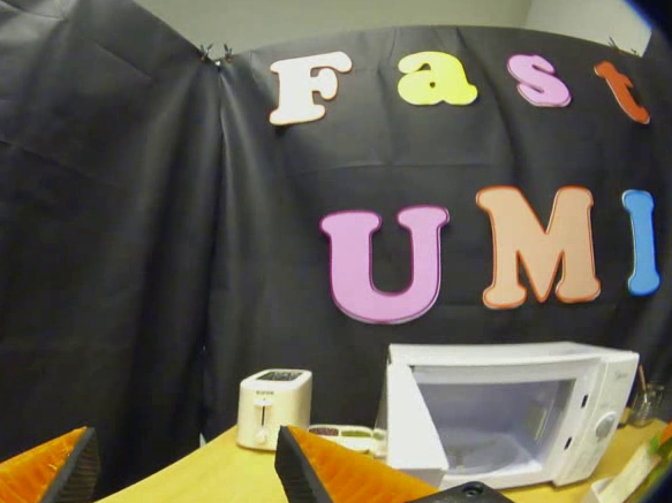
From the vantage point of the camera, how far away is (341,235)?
913 millimetres

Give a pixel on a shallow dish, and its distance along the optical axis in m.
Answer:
[355,437], 0.716 m

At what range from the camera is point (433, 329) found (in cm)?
81.0

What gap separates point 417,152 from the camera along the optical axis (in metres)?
0.91

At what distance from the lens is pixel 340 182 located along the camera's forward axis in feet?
3.10

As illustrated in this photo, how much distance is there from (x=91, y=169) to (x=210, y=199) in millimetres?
381

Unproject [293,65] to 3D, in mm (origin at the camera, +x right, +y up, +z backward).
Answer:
(-83, 720, -1123)

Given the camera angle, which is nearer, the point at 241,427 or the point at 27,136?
the point at 27,136

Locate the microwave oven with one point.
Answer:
[523,412]

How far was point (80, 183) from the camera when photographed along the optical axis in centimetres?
54.8

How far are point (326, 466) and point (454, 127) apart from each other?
3.191 feet

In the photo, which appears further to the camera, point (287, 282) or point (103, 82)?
point (287, 282)

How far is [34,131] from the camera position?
0.45 m

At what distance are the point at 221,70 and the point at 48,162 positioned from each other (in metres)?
0.93

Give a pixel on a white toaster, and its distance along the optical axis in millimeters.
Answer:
(271, 406), 615 millimeters

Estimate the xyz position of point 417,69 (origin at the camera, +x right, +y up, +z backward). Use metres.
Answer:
(0.307, 0.606, -0.992)

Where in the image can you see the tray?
(611,498)

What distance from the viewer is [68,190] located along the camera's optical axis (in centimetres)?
52.1

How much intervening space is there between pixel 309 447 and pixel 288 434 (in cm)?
1.5

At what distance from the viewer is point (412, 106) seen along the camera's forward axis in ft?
3.15

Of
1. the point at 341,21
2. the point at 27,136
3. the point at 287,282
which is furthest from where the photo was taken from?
the point at 341,21
